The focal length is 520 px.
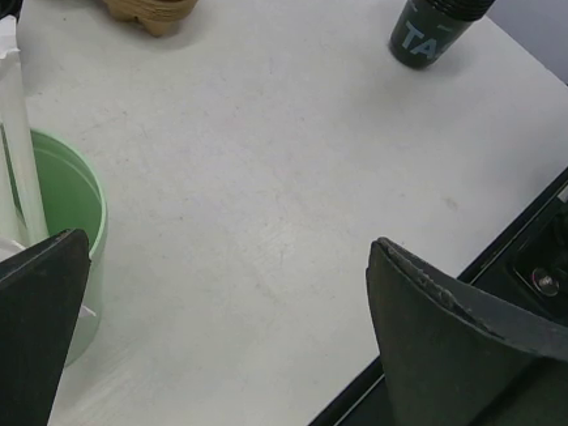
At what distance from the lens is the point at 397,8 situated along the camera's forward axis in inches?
27.67

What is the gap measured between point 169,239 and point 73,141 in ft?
0.416

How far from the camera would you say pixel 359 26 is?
657 mm

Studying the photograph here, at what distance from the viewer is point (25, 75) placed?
1.514ft

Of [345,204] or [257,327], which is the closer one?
[257,327]

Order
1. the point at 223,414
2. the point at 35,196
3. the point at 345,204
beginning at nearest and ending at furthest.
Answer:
the point at 35,196
the point at 223,414
the point at 345,204

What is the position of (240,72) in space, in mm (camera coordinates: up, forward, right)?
(153, 551, -47)

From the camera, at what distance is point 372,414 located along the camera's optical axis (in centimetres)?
41.9

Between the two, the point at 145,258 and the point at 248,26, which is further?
the point at 248,26

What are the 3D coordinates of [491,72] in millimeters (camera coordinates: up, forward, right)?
(188, 698, 277)

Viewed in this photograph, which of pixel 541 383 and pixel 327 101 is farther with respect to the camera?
pixel 327 101

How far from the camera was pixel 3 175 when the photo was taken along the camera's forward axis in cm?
25.5

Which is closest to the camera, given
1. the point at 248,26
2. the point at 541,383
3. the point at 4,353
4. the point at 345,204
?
the point at 541,383

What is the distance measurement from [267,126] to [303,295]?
0.182 meters

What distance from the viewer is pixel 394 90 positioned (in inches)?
24.26

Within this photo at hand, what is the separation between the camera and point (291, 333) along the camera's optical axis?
1.407ft

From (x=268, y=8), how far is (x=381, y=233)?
31.3 cm

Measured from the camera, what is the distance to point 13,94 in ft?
0.759

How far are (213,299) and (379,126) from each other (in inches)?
11.13

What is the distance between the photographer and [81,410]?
35.1 centimetres

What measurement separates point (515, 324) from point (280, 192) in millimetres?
408

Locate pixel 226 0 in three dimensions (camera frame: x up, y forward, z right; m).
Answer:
(0.256, 0.602, -0.069)

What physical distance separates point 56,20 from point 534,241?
1.801 feet
